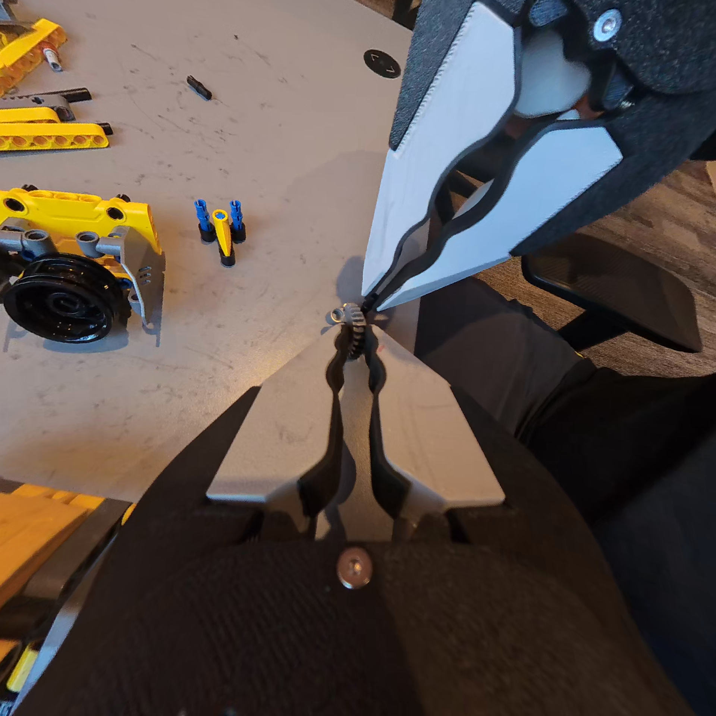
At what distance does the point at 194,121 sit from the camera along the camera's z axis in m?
0.189

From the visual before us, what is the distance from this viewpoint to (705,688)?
5.78 inches

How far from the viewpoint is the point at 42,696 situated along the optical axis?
0.133 ft

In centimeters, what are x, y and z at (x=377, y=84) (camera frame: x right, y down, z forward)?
(1.7, -23.2, 25.5)

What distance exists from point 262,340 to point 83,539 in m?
0.098

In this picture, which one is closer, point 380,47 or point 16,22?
point 16,22

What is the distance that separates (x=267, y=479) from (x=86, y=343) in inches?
4.92

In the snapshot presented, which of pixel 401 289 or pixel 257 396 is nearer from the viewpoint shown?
pixel 257 396

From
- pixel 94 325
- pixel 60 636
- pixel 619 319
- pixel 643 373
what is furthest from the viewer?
pixel 643 373

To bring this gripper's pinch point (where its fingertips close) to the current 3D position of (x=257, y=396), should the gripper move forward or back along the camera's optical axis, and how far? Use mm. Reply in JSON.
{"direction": "back", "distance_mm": 62}

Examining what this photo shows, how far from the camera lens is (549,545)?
56 millimetres

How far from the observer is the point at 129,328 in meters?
0.141

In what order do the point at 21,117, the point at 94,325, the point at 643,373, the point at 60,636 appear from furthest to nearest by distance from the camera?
1. the point at 643,373
2. the point at 21,117
3. the point at 94,325
4. the point at 60,636

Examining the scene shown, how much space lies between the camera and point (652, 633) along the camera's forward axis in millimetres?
163

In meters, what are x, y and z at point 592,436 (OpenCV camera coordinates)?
(0.188, 0.063, 0.241)

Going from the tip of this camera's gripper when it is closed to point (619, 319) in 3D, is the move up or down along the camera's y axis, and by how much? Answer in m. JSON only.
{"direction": "up", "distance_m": 0.026}

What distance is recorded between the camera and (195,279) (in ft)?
0.517

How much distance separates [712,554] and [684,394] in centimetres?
11.9

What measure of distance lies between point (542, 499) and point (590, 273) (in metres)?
0.345

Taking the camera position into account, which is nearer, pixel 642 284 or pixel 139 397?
pixel 139 397

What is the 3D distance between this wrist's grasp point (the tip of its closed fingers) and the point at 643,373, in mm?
1643

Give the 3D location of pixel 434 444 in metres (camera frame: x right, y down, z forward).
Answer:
(0.019, 0.022, 0.076)

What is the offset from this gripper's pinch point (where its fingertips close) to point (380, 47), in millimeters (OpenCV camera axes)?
(21, -267, 121)

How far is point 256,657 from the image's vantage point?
0.134 ft

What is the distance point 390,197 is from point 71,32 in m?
0.241

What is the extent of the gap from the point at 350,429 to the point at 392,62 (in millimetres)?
327

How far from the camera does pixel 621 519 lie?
0.191 metres
